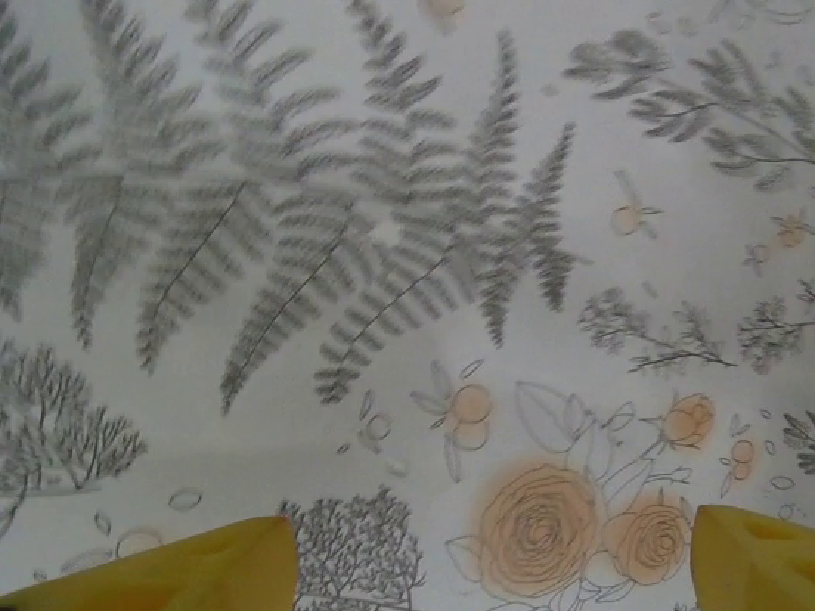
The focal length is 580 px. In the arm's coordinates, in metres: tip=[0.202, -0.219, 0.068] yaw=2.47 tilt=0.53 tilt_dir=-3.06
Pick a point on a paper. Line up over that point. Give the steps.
Paper: at (470, 275)
Spot straight below the gripper: (400, 448)
Error right in the image ≈ 0.019 m
Error up in the image ≈ 0.043 m
Image right, in the arm's axes = (cos(yaw), sin(yaw)) = (cos(2.47), sin(2.47)) = (-0.783, 0.622)
Image up, in the arm's axes = (-sin(yaw), cos(yaw)) = (-0.622, -0.783)
Move = error right × image right + error up × image up = 0.019 × (-0.783, 0.622) + 0.043 × (-0.622, -0.783) = (-0.042, -0.022) m
Target = tip + move = (0.202, -0.219) + (-0.042, -0.022) = (0.160, -0.241) m
Distance to move = √((-0.042)² + (-0.022)²) = 0.047 m
Already lined up (within 0.02 m)? 0.047 ≥ 0.02, so no
